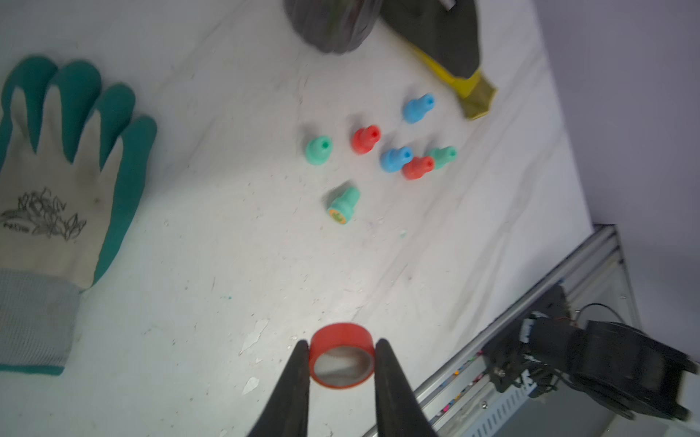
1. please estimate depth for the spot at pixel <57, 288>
7.4 in.
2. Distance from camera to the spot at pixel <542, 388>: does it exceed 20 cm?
Yes.
